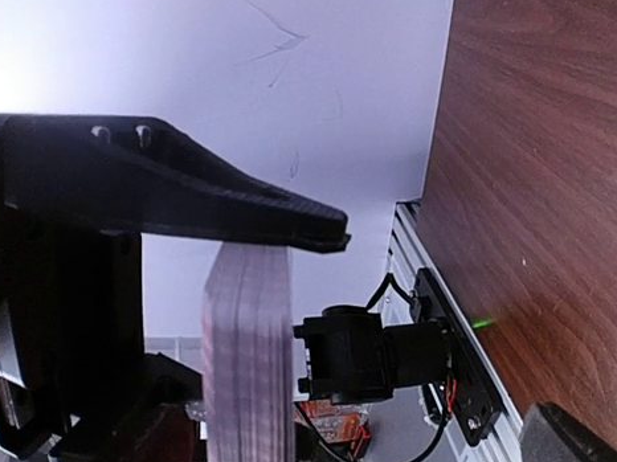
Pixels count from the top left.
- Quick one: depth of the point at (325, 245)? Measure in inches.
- roughly 4.0 in
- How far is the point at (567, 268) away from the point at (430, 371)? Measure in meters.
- roughly 0.187 m
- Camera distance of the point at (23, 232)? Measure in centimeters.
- roughly 9.5 cm
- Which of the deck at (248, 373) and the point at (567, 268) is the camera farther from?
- the point at (567, 268)
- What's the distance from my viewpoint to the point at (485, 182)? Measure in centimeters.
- roughly 35.5 cm
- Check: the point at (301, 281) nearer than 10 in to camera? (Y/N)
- N
